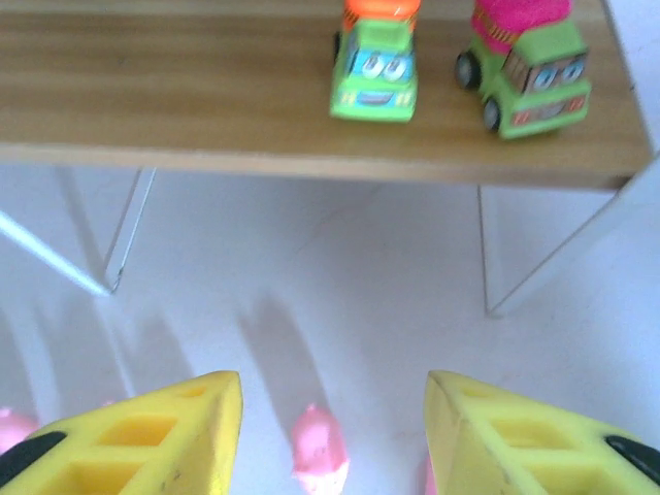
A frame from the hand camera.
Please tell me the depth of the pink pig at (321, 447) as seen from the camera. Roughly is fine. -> 0.23m
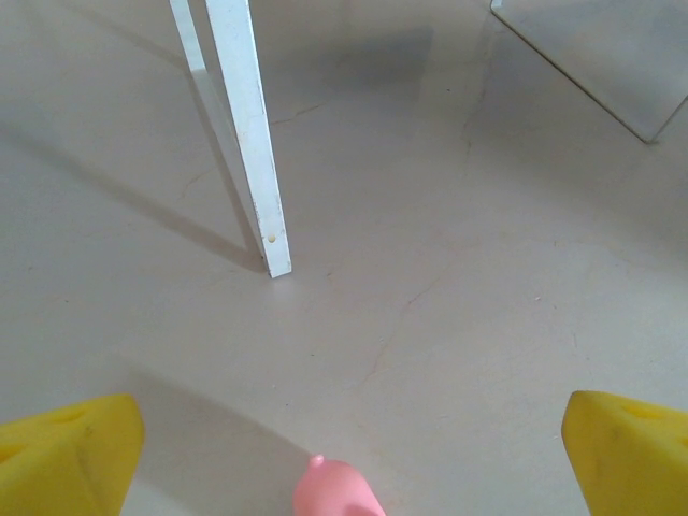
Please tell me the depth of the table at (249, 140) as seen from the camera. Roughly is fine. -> 0.15m
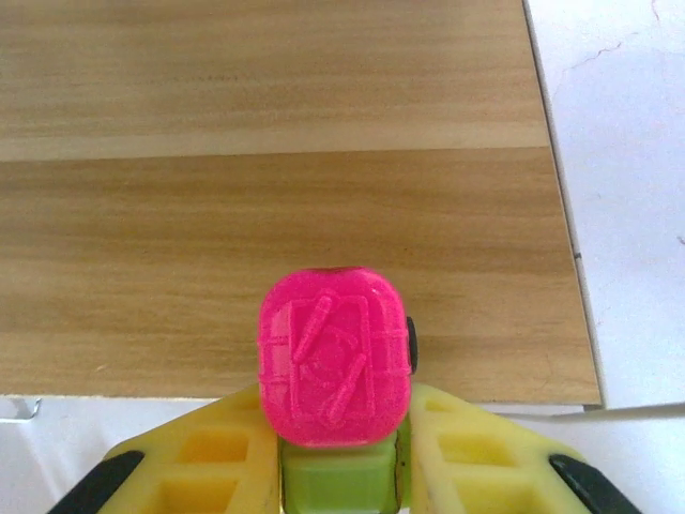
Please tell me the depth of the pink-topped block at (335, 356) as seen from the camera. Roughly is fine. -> 0.07m
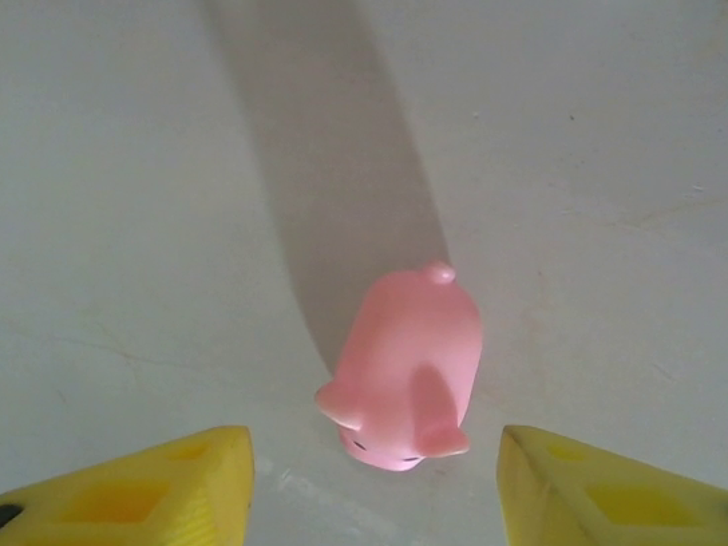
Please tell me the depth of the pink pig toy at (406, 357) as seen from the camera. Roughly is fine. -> 0.11m
